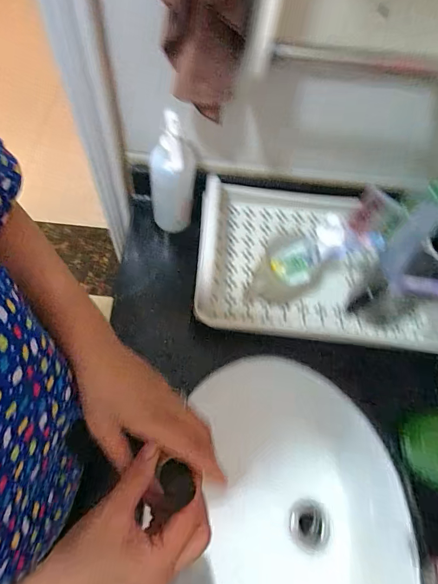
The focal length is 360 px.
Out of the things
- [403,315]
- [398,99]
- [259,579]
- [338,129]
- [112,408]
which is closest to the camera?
[112,408]

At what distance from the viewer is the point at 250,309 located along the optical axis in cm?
55.7

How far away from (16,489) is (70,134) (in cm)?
145.3

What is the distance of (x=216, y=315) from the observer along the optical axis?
52.6 cm

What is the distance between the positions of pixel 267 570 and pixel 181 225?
532 millimetres

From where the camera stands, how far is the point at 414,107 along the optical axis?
1.347ft

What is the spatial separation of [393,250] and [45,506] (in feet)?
1.602

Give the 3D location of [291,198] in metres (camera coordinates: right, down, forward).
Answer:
(0.115, -0.166, 0.582)

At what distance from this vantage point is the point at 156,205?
56.4cm

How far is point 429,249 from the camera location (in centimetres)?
48.6

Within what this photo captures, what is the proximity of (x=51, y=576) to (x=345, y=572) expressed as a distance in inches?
18.70

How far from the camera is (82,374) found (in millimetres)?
327

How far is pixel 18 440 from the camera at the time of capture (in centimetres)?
27.3

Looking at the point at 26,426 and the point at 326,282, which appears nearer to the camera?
the point at 26,426

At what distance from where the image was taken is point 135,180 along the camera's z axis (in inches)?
23.91

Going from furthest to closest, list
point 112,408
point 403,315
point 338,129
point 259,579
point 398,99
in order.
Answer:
point 259,579, point 403,315, point 338,129, point 398,99, point 112,408

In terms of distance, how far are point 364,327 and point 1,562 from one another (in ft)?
1.534

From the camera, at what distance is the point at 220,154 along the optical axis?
55.2 cm

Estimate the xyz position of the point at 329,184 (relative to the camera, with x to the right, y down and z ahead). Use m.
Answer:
(0.175, -0.188, 0.576)

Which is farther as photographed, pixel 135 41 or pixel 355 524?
pixel 355 524

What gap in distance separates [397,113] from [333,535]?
62.4 centimetres

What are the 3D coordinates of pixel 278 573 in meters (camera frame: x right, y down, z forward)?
(0.078, 0.390, 0.639)

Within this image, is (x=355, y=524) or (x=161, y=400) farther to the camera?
(x=355, y=524)
